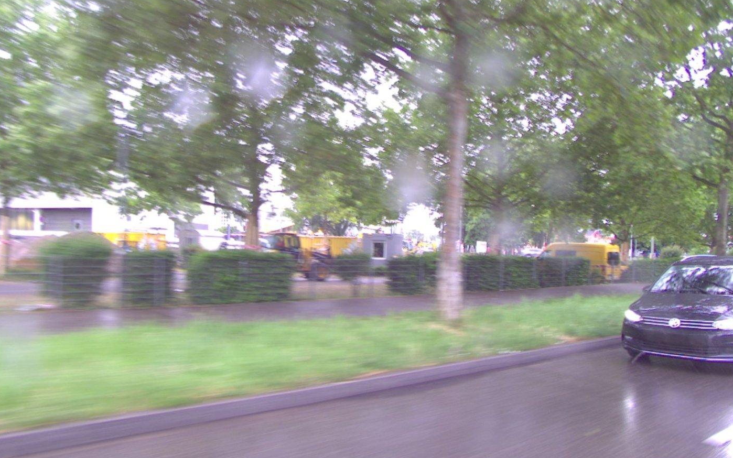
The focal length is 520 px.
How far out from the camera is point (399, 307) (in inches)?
611

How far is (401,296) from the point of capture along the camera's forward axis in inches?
727

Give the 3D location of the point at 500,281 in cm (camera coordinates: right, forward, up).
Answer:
(605, 2405, -230)

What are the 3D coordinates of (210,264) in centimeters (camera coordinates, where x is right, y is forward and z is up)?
(-448, 1462, -100)

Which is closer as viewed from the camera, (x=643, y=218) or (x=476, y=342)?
(x=476, y=342)

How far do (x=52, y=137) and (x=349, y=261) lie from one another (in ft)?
32.7

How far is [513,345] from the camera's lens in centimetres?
827

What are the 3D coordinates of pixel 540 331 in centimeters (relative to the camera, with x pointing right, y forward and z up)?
(303, 929, -175)

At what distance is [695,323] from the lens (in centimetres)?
756

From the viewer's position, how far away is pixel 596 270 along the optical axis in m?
28.9

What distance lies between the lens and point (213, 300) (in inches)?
575

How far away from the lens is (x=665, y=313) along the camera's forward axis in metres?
7.77

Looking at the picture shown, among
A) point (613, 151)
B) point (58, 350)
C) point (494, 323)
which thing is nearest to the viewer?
point (58, 350)

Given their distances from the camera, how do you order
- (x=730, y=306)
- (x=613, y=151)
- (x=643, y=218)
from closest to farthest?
1. (x=730, y=306)
2. (x=613, y=151)
3. (x=643, y=218)

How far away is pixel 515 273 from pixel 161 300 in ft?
52.0

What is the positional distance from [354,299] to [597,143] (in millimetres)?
13364

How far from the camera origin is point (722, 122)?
2065cm

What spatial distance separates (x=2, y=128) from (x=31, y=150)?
5.41m

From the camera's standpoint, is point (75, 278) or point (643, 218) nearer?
point (75, 278)

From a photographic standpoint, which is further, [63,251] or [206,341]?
[63,251]

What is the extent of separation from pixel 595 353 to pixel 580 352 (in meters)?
0.22

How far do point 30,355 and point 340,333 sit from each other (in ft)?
15.7

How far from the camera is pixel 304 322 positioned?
10871mm
